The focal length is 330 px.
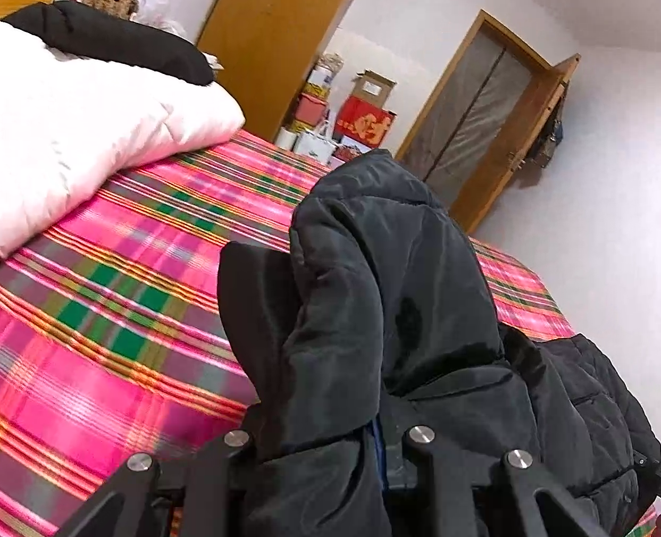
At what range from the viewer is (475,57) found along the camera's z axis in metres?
2.320

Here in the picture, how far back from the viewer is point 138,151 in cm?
50.6

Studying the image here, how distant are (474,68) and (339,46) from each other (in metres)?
1.261

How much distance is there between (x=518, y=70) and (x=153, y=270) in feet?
11.348

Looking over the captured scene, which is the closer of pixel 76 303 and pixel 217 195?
pixel 76 303

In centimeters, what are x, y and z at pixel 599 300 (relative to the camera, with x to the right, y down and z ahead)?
(144.8, 14.7, 131.4)

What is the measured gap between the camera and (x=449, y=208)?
3.190 meters

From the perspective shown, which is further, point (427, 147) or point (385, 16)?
point (427, 147)

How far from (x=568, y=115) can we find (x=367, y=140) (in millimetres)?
1746

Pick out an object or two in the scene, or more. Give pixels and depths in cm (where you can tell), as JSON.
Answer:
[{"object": "pink plaid bed", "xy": [66, 348], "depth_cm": 24.3}, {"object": "door", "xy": [481, 98], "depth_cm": 255.6}, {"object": "wooden wardrobe", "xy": [279, 29], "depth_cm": 169.6}, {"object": "black padded jacket", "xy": [385, 268]}, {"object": "black garment", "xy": [119, 40]}, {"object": "white pillow", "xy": [40, 135]}]

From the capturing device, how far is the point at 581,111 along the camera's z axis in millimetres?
1782

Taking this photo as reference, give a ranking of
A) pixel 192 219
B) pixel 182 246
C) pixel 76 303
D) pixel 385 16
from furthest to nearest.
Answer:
pixel 385 16 > pixel 192 219 > pixel 182 246 > pixel 76 303

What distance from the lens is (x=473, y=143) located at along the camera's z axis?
9.237 ft

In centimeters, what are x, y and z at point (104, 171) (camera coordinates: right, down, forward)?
(-35.5, -15.9, 41.0)

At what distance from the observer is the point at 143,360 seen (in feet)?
0.941

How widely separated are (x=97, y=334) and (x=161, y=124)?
1.461ft

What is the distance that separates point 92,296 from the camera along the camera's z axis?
30.5cm

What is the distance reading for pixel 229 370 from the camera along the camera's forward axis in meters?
0.332
